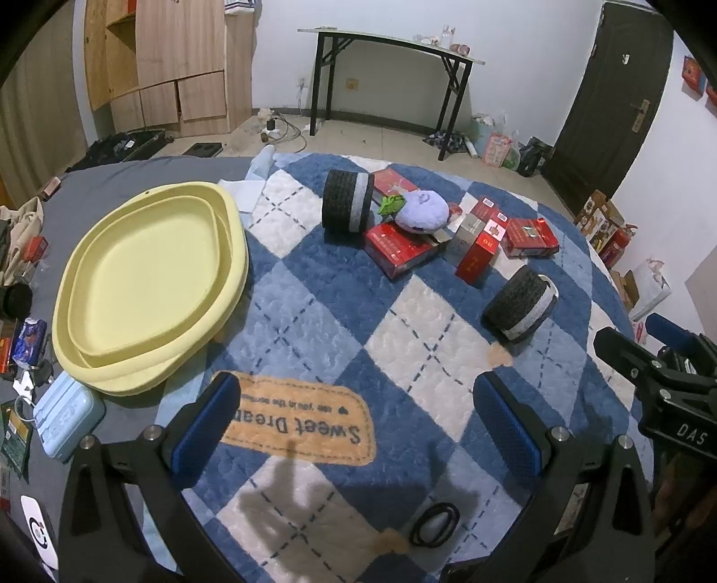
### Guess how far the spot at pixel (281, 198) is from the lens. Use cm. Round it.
The depth is 34 cm.

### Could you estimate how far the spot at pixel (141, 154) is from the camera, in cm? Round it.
Approximately 118 cm.

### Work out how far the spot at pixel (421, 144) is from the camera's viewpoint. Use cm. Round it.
It's about 164 cm away.

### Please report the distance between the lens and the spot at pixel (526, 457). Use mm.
Around 62 mm.

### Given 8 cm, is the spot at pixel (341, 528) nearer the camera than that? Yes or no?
No.

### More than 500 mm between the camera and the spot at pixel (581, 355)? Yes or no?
No.

